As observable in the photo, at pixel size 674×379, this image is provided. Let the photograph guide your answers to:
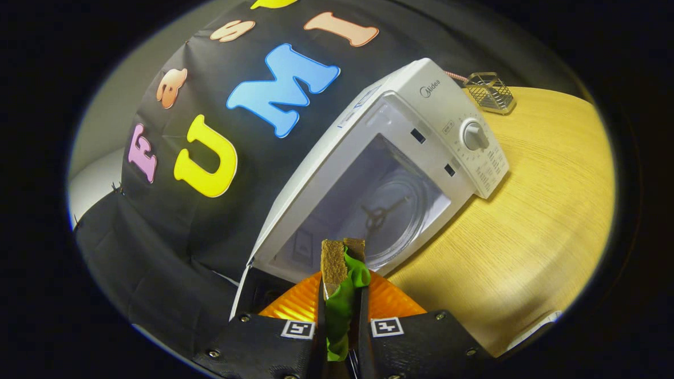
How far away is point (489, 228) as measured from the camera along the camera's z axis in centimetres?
19.9

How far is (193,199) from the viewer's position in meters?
0.644

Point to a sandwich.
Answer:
(341, 271)

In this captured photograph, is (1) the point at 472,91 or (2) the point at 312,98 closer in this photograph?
(1) the point at 472,91

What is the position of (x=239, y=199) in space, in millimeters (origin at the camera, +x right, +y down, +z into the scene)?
(-383, 42, 666)

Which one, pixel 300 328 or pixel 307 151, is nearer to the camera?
pixel 300 328

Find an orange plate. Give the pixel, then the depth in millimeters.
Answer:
[292,302], 85 millimeters

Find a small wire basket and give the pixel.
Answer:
[491, 92]

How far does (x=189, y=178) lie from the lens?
616 mm

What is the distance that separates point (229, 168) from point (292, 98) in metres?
0.368

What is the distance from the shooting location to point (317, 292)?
0.097 metres

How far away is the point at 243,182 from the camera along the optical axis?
646 mm

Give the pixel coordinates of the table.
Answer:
[543, 213]

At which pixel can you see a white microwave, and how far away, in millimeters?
(429, 108), 150 millimeters

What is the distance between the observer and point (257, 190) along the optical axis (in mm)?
660

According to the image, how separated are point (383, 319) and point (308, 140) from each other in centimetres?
62.0

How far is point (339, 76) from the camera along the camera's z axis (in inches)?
20.61

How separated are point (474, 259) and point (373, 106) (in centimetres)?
25.6

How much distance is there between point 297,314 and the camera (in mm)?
73

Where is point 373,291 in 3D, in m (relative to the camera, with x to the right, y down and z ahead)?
(0.022, 0.072, 0.098)

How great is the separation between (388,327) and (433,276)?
0.232 metres

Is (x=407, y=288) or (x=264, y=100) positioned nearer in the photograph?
(x=407, y=288)
